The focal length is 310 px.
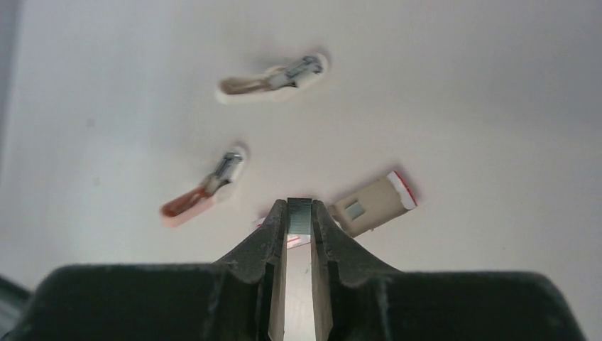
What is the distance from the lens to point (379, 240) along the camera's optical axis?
11.15 inches

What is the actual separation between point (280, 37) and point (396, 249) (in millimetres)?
249

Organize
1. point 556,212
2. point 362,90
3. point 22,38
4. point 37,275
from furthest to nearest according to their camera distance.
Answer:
point 22,38 → point 37,275 → point 362,90 → point 556,212

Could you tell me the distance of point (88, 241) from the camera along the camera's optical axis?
0.435 meters

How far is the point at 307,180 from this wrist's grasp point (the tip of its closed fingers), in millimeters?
164

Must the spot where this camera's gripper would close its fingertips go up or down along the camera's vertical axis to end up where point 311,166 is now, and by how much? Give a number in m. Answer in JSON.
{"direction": "up", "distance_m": 0.021}

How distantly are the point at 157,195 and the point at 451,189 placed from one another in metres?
0.340

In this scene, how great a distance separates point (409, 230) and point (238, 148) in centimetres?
19.6

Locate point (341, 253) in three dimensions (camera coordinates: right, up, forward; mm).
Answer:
(10, -22, 83)

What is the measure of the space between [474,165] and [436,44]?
11.2 centimetres

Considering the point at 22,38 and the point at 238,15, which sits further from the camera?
the point at 22,38

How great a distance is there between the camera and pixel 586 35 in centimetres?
23.2

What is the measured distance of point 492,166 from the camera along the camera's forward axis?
0.826 ft

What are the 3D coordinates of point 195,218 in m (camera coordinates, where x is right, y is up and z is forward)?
(-0.130, -0.057, 0.365)

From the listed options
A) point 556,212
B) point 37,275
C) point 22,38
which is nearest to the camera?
point 556,212

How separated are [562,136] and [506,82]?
0.059m

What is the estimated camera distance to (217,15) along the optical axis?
36.5 centimetres

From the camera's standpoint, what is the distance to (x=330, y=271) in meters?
0.068

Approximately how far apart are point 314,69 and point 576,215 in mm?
249

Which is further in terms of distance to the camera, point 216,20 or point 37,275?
point 37,275

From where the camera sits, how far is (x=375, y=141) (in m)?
0.289

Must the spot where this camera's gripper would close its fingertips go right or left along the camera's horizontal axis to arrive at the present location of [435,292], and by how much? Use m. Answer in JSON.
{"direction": "right", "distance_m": 0.016}

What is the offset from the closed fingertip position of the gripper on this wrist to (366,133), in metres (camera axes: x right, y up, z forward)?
(0.062, 0.053, 0.143)

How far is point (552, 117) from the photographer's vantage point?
0.779 ft

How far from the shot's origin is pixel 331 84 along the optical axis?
307mm

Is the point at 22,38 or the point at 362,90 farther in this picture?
the point at 22,38

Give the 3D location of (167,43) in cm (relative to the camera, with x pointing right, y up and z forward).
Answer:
(-17.6, 16.5, 39.3)
